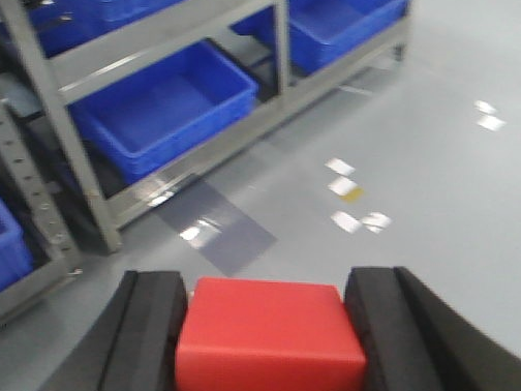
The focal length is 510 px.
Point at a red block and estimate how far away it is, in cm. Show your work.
Position in the image: (270, 364)
Edge pixels: (176, 354), (364, 354)
Span in pixels = 364 − 176 = 188 px
Physical span ≈ 3.5 cm
Depth = focal length × physical span ÷ span in pixels = 510 × 3.5 ÷ 188 = 9.5 cm
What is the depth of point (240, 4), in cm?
126.5
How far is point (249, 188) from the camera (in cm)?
147.7
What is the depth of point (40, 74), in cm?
100.0
